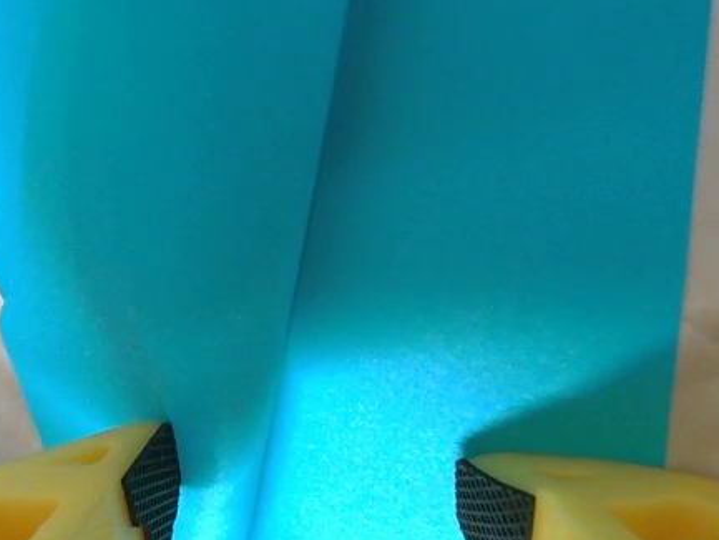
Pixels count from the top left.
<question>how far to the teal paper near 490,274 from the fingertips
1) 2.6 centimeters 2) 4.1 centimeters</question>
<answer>2</answer>
